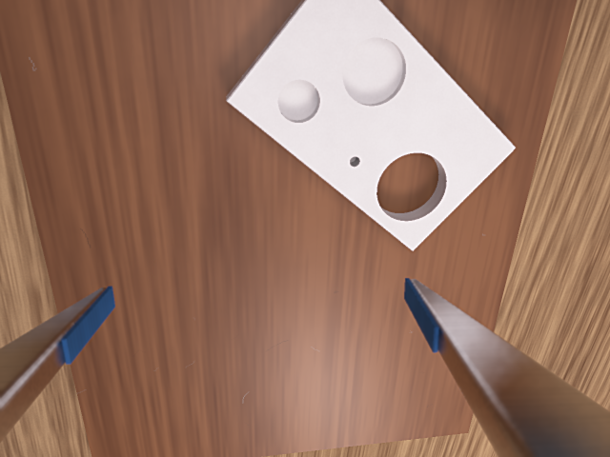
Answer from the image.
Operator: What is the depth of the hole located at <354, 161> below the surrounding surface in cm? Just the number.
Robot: 0.7
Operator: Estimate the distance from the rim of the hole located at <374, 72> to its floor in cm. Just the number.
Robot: 0.4
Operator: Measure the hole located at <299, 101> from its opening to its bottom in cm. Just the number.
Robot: 0.5
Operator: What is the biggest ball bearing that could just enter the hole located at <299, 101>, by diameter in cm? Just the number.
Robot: 1.8
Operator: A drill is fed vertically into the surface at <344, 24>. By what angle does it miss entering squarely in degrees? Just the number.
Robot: 0
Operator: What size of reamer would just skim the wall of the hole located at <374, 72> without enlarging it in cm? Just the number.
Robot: 2.8
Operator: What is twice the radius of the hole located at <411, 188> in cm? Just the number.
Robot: 3.5
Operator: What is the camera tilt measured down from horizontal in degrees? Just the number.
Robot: 63
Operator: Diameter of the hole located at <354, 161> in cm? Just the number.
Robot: 0.5
